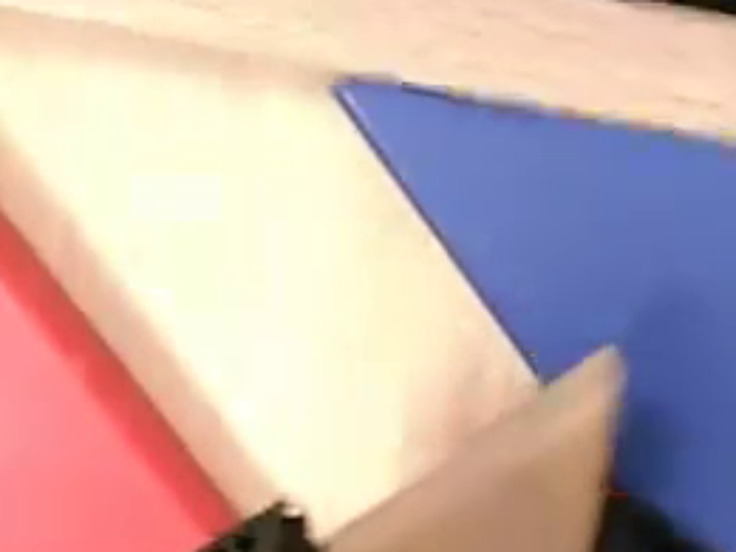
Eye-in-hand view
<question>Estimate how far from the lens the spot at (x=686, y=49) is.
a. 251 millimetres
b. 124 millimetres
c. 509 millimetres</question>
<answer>b</answer>
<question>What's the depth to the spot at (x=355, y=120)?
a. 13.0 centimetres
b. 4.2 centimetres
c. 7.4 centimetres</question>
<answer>a</answer>
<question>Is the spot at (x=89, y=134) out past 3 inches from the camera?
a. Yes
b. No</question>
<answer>a</answer>
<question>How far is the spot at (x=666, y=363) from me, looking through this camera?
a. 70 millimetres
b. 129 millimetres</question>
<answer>b</answer>
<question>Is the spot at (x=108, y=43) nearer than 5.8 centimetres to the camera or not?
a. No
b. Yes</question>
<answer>a</answer>
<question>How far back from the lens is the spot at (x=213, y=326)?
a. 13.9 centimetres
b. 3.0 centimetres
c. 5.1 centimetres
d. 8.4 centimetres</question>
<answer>a</answer>
